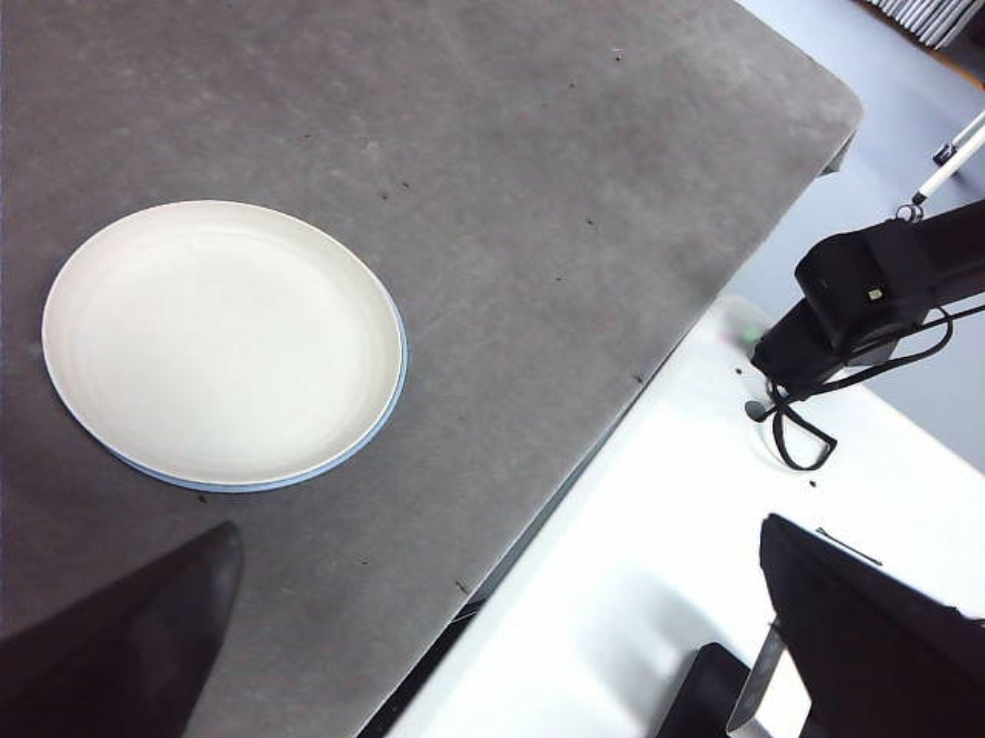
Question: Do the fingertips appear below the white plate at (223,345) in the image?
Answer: Yes.

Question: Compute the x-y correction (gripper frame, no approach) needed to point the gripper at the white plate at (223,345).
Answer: The in-plane displacement from the gripper axis to the white plate at (223,345) amounts to 18.2 cm left and 7.2 cm down.

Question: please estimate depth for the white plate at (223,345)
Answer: The white plate at (223,345) sits about 45.2 cm away.

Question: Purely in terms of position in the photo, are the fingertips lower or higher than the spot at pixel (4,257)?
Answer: The fingertips are lower in the photo.

